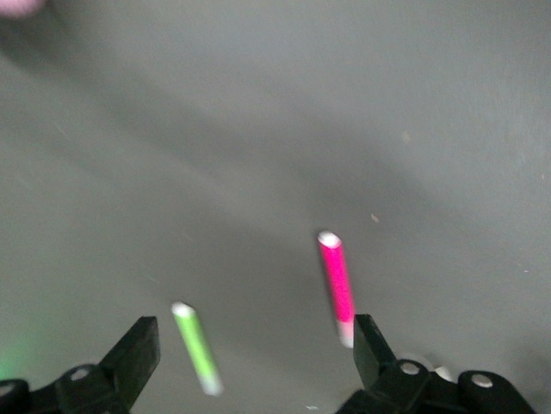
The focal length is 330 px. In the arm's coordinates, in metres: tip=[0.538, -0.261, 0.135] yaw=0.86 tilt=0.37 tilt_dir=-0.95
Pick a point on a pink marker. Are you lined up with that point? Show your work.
Pink marker: at (330, 243)
Where the gripper would land: (280, 212)
Error right in the image ~ 0.044 m
Error up in the image ~ -0.027 m
Image right, in the arm's axes = (cos(yaw), sin(yaw)) = (cos(0.86), sin(0.86)) = (0.652, 0.758)
Image up, in the arm's axes = (-sin(yaw), cos(yaw)) = (-0.758, 0.652)
Move = error right * image right + error up * image up = 0.044 * (0.652, 0.758) + (-0.027) * (-0.758, 0.652) = (0.049, 0.016) m
Target = tip + move = (0.538, -0.261) + (0.049, 0.016) = (0.587, -0.245) m
Length of the move = sqrt(0.049**2 + 0.016**2) = 0.052 m
Lined up (within 0.02 m)? 0.052 >= 0.02, so no
